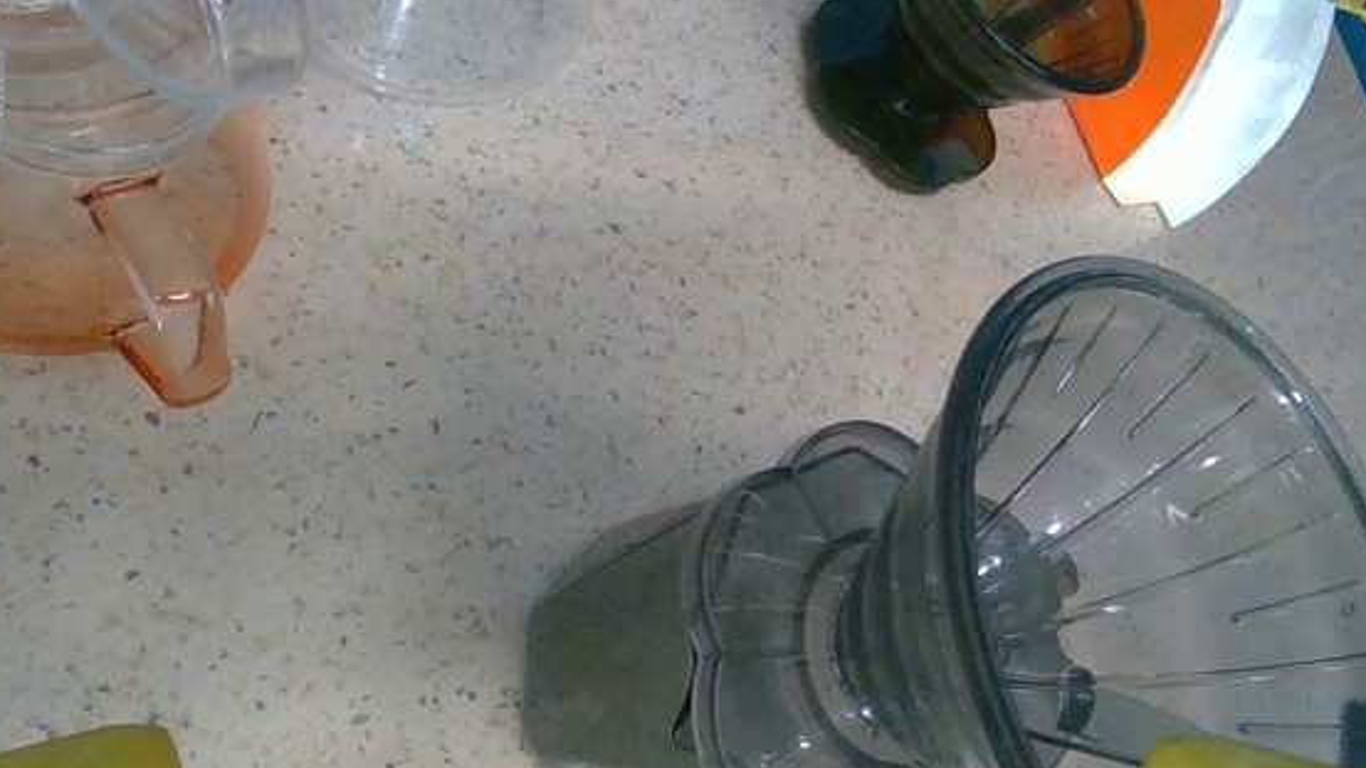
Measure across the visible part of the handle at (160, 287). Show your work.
Actual size: about 4.6 cm
Edge pixels: (134, 178), (188, 404)
Size in the image = sqrt((188 - 134)^2 + (404 - 178)^2) = 232 px
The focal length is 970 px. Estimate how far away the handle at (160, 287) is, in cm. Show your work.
Depth = focal length * actual size / size in the image = 970 * 4.6 / 232 = 19.2 cm
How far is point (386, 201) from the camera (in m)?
0.292
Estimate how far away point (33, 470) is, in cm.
22.8
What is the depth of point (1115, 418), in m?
0.172
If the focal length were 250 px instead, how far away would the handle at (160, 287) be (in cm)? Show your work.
Depth = focal length * actual size / size in the image = 250 * 4.6 / 232 = 5.0 cm
